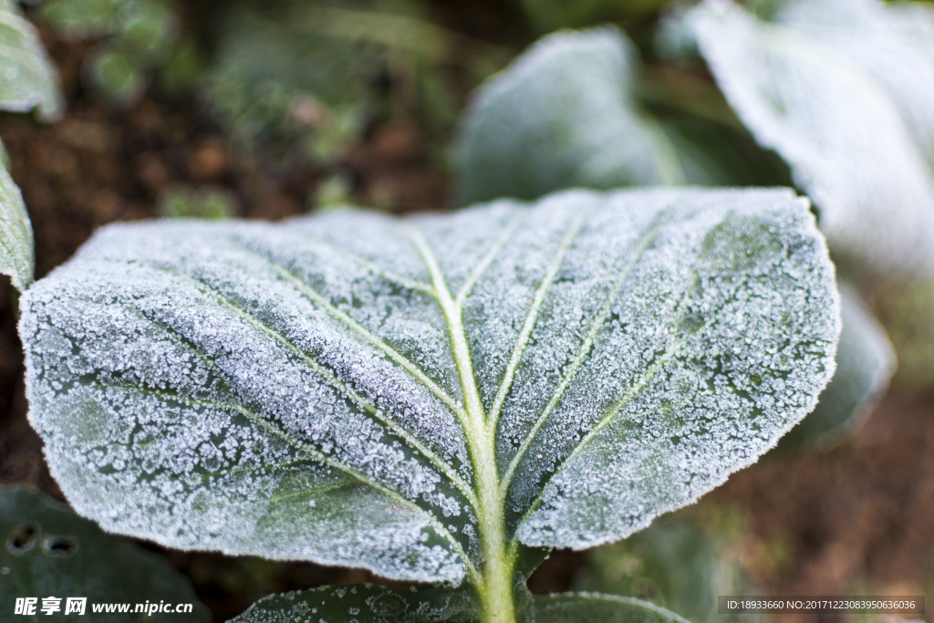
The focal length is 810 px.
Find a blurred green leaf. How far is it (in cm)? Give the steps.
Pixel: (587, 126)
Edge pixels: (464, 120), (764, 157)
Size in the image = sqrt((764 - 464)^2 + (157 - 120)^2) = 302 px
Physical size ≈ 8.0 cm
Distance from the camera = focal length * physical size / size in the image = 810 * 8.0 / 302 = 21.5 cm
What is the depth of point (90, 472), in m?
0.122
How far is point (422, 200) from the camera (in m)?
0.259
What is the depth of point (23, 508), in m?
0.150
